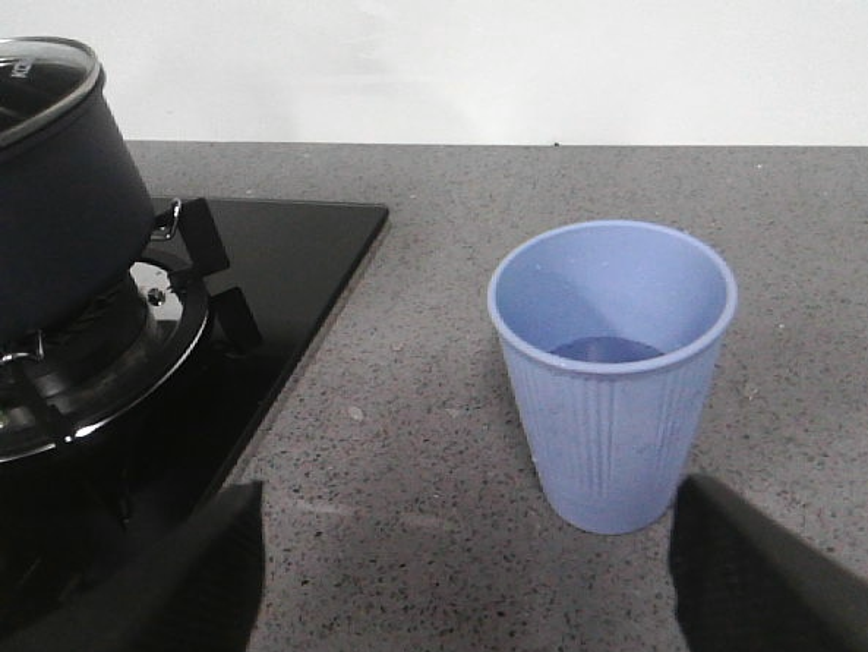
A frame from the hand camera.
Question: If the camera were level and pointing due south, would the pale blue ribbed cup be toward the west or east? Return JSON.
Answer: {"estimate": "west"}

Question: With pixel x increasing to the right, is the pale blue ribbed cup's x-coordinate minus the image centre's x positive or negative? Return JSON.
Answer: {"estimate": "positive"}

